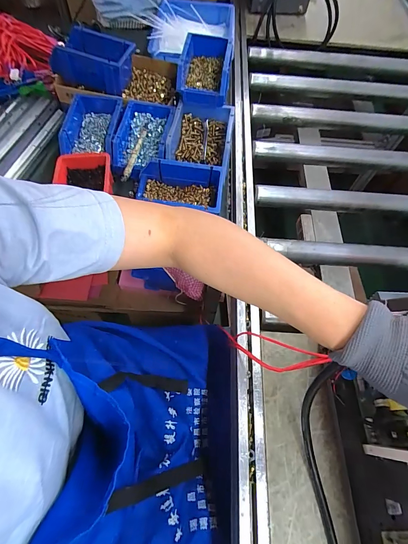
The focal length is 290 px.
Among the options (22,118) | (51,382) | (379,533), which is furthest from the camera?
(22,118)

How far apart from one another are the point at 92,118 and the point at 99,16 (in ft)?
2.437

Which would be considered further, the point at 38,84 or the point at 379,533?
the point at 38,84

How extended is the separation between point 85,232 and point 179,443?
43.6cm

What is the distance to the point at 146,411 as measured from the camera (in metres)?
0.511

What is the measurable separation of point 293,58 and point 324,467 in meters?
1.101

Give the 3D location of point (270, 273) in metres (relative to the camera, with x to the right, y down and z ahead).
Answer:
(0.064, 0.001, 0.275)

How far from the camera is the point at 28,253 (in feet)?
0.724

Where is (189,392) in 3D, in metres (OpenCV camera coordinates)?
(-0.029, 0.242, 0.579)

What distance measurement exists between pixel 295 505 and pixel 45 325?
0.400 m

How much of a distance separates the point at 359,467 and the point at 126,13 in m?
1.366

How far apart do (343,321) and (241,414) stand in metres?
0.269

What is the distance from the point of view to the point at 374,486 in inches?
16.16

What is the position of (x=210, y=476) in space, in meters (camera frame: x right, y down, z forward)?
(0.011, 0.361, 0.509)

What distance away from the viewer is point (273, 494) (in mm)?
394

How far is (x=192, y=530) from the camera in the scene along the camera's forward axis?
17.56 inches

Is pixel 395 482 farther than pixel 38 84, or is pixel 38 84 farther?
pixel 38 84

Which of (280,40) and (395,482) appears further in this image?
(280,40)

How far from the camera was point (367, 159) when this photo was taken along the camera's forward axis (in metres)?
0.739

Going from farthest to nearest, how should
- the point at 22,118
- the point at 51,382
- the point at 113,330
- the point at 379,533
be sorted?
the point at 22,118
the point at 113,330
the point at 379,533
the point at 51,382

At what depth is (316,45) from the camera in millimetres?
922

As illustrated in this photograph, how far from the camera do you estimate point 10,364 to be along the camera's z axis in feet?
0.719

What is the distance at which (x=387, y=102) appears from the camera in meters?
0.913
